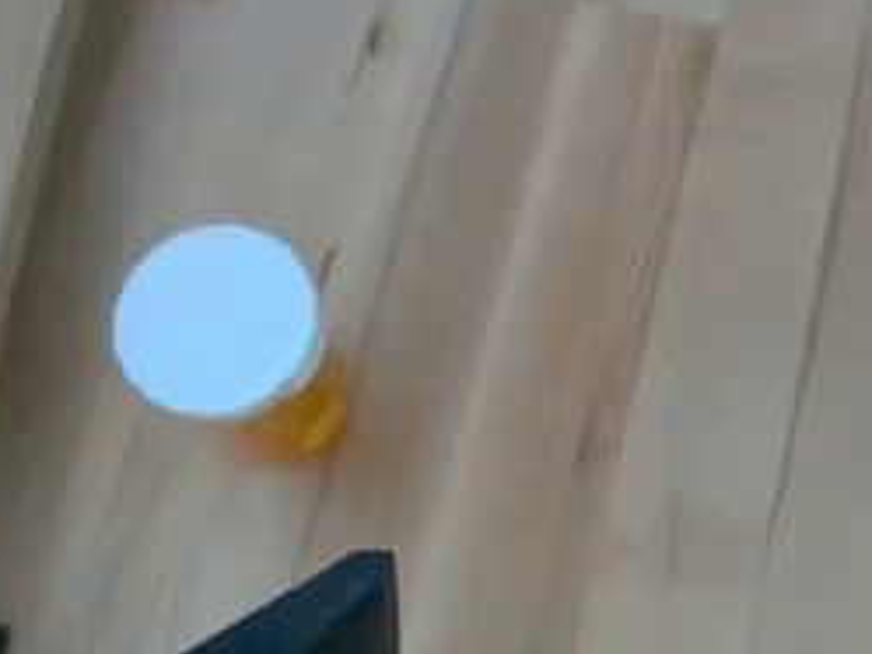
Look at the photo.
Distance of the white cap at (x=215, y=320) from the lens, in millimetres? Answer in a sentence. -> That's 250 mm.
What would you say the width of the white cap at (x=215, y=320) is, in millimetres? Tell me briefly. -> 45 mm or so.
